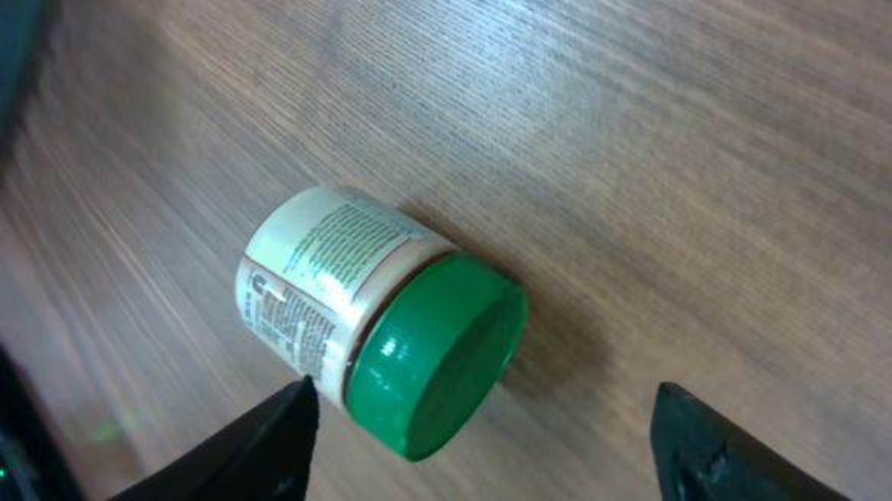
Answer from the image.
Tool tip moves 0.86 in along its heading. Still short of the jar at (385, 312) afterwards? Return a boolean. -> True
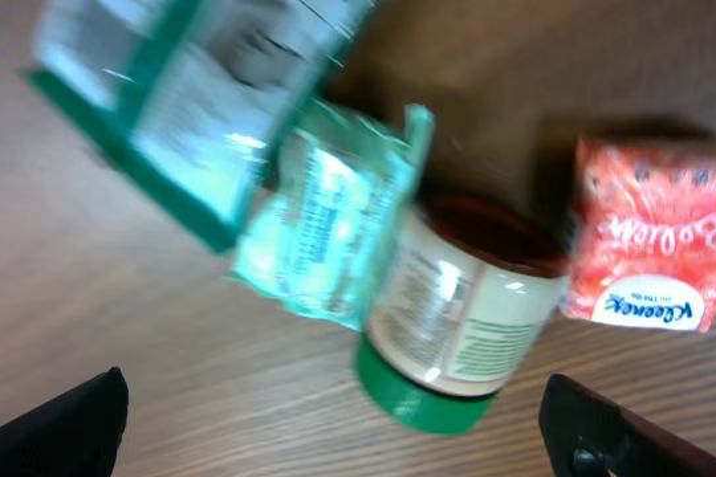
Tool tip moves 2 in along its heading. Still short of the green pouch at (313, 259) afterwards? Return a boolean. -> True
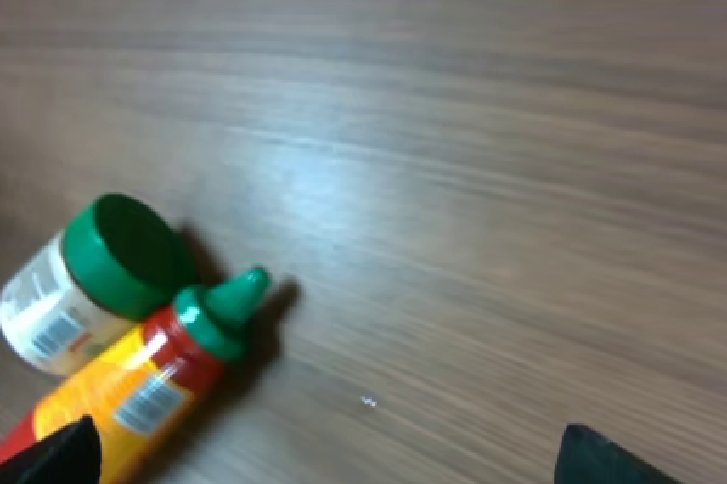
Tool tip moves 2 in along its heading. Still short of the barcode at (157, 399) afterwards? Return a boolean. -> True
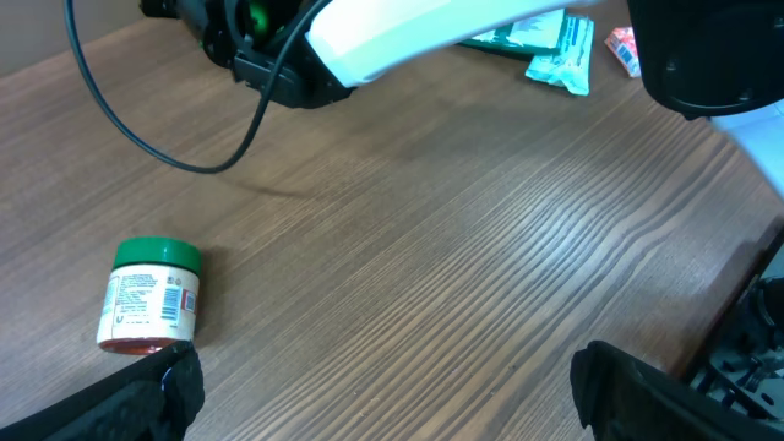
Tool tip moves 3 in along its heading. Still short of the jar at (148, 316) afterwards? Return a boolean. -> True
